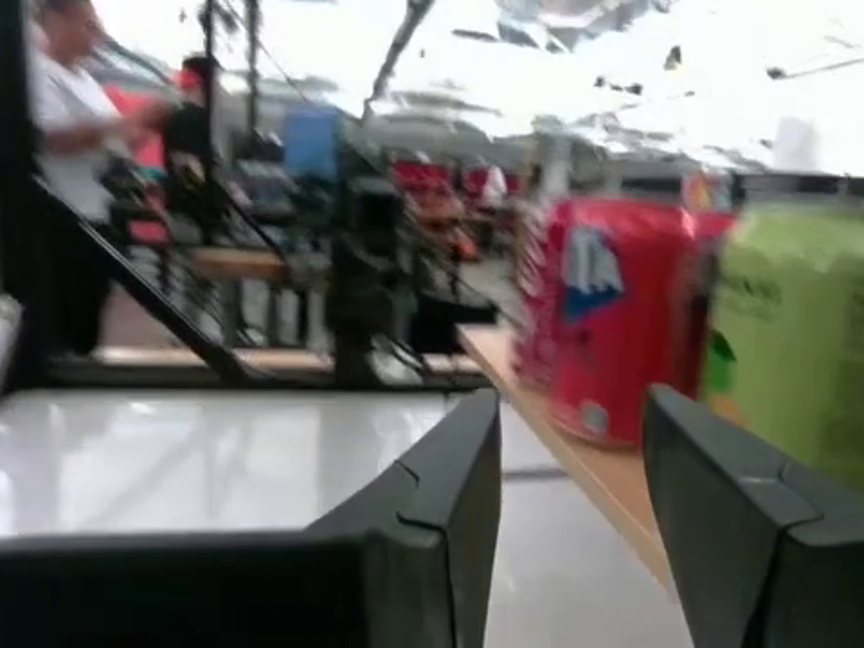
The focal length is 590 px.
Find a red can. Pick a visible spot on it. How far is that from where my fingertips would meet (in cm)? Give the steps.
Where the fingertips would meet: pixel (562, 423), depth ≈ 10.9 cm
Red can: pixel (629, 245), depth ≈ 28.0 cm
Ahead = object depth − fingertip depth = 28.0 − 10.9 = 17.1 cm
Right of the fingertips ≈ 4.9 cm
Down from the fingertips ≈ -5.6 cm
Distance = √(ahead² + right² + down²) = √(17.1² + 4.9² + (-5.6)²) = 18.6 cm
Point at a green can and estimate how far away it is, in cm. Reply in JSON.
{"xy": [828, 287], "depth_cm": 17.3}
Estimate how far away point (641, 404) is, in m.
0.290
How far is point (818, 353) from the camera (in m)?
0.177
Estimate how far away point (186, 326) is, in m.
0.725
